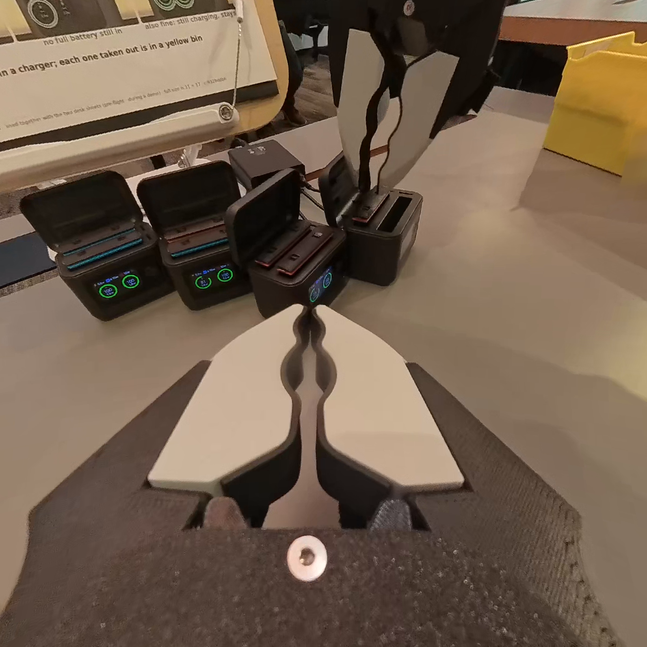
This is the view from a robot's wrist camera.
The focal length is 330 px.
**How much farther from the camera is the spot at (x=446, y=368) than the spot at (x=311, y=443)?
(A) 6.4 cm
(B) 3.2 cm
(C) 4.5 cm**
B

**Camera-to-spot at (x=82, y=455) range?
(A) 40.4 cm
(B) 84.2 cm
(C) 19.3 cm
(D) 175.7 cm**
C

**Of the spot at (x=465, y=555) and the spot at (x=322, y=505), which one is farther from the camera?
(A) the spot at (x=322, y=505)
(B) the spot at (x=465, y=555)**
A

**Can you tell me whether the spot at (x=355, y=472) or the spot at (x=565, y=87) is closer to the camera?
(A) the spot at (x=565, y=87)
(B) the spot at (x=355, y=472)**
B

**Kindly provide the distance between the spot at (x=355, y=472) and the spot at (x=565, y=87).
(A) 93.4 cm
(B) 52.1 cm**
B

